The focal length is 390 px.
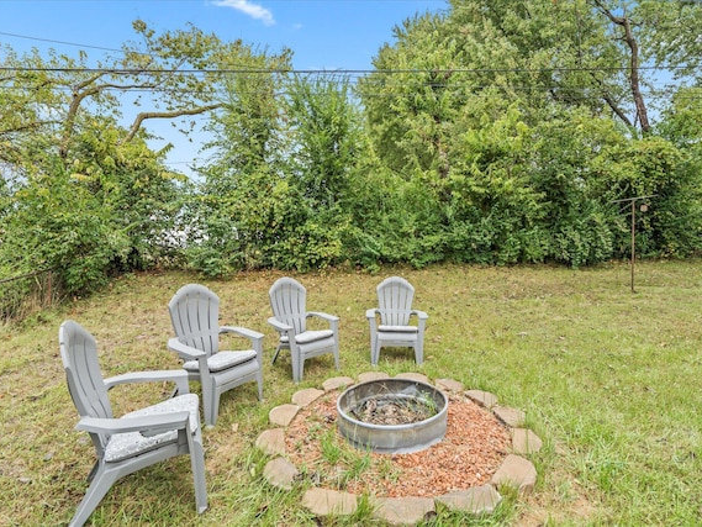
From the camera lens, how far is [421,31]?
645 inches

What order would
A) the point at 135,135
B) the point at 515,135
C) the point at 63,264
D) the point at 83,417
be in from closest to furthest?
the point at 83,417 < the point at 63,264 < the point at 515,135 < the point at 135,135

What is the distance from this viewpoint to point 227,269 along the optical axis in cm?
767

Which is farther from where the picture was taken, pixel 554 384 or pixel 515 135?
pixel 515 135

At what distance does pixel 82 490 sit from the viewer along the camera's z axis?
7.39 ft

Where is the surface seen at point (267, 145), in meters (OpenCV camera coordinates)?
(-1.70, -2.43, 8.07)

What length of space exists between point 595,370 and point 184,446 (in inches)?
139

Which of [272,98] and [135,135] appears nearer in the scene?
[272,98]

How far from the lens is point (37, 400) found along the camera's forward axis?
3.28 meters

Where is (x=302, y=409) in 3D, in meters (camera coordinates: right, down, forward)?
(-0.35, 1.07, 2.87)

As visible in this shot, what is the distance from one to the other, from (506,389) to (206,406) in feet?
7.68

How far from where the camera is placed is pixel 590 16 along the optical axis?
12.2 m

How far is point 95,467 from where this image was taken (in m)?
2.28

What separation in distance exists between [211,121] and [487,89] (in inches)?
328

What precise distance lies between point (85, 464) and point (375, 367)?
90.5 inches

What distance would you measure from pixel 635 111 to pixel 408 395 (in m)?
14.5

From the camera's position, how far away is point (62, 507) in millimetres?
2130

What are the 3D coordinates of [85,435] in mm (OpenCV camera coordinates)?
(-1837, 1192, 2788)

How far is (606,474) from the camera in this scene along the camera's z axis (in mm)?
2156

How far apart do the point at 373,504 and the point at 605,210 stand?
31.4 ft

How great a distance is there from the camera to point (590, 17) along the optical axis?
12.2 meters

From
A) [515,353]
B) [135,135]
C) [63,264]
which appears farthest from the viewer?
[135,135]
